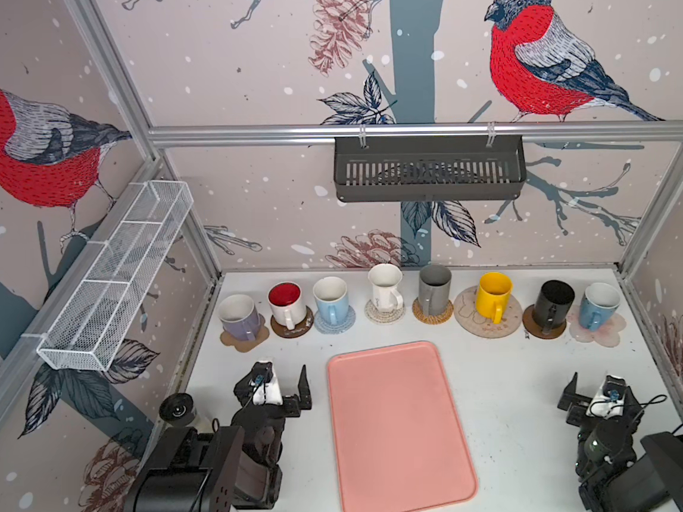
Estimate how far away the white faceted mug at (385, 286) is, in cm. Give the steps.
Edge pixels: (385, 262), (385, 311)
Physical size ≈ 12.2 cm
Size in pixels = 311 - 262 = 49 px
Focal length ≈ 430 px
Distance from the camera = focal length × physical size / size in pixels = 430 × 12.2 / 49 = 107.1 cm
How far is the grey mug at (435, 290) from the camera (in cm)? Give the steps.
Edge pixels: (435, 264), (435, 315)
Physical size ≈ 13.0 cm
Size in pixels = 315 - 264 = 51 px
Distance from the camera = focal length × physical size / size in pixels = 430 × 13.0 / 51 = 109.6 cm
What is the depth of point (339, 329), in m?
1.098
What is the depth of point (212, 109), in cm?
92.6
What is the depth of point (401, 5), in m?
0.803
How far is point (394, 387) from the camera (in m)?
0.996
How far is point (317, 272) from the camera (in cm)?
126.3
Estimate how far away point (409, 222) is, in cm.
117.4
